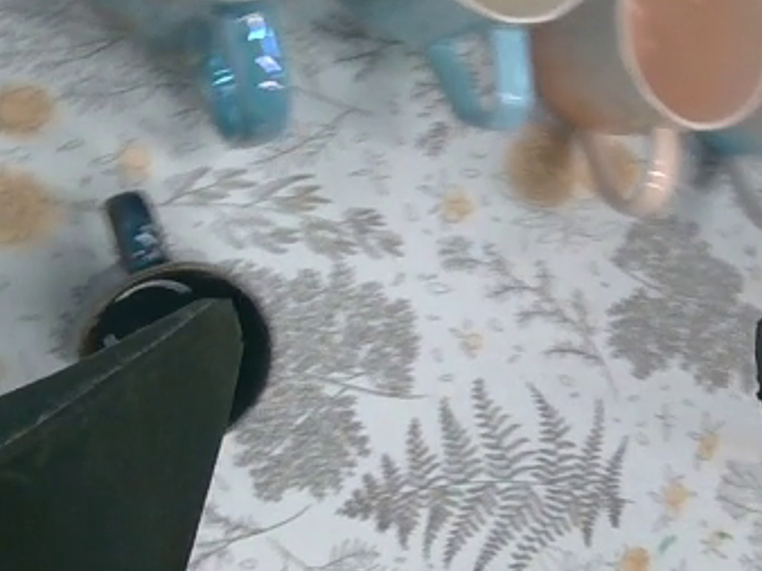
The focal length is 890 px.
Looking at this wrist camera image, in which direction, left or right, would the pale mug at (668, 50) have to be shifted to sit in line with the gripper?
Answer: Left
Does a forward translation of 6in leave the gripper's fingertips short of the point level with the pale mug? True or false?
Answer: True
